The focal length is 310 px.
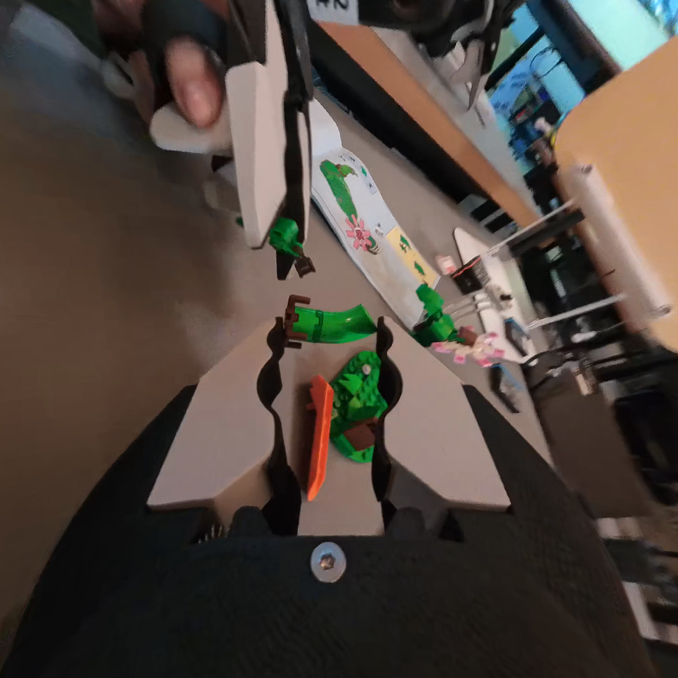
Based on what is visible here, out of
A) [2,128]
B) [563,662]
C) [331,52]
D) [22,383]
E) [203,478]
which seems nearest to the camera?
[563,662]

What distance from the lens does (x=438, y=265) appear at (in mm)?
419

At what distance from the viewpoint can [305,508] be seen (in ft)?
0.570

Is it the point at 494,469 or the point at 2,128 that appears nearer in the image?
the point at 494,469

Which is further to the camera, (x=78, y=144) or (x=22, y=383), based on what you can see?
(x=78, y=144)

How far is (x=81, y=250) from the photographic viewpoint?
0.149 metres

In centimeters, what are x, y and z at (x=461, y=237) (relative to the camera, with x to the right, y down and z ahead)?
(19.7, -16.3, 51.3)

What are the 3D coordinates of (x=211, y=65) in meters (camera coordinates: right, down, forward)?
(-0.052, -0.109, 0.126)

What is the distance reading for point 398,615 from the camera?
4.4 centimetres

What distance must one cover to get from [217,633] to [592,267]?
6.709 feet

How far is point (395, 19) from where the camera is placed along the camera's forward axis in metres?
0.175

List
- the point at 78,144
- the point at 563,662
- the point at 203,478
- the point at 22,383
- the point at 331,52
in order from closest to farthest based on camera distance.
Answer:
the point at 563,662 < the point at 203,478 < the point at 22,383 < the point at 78,144 < the point at 331,52

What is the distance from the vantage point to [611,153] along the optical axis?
15.19 inches

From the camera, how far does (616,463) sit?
0.469 m

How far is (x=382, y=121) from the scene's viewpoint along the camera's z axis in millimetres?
467

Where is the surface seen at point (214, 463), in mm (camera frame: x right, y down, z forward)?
(-28, 28, 69)

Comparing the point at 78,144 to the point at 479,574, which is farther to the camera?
the point at 78,144

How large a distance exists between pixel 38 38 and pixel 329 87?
33.6 centimetres

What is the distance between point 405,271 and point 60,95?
29.9 cm

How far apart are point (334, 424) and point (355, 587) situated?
159mm

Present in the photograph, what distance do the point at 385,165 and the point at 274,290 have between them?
311 mm

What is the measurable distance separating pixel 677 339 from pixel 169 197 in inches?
22.24

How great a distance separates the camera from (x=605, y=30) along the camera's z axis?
3.763 meters
